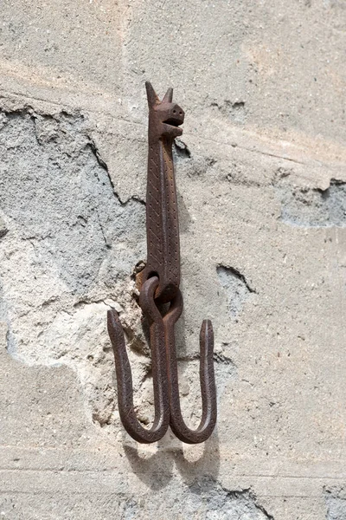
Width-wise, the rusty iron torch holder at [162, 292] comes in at 0.08 meters.
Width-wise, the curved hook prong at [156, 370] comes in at 0.04 meters.
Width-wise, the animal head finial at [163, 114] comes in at 0.03 meters.
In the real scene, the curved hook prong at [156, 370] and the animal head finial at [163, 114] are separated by 0.20 meters, point to point.
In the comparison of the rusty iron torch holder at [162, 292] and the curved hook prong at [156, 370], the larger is the rusty iron torch holder.
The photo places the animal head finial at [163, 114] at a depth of 0.97 meters.
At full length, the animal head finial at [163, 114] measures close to 0.05 meters.
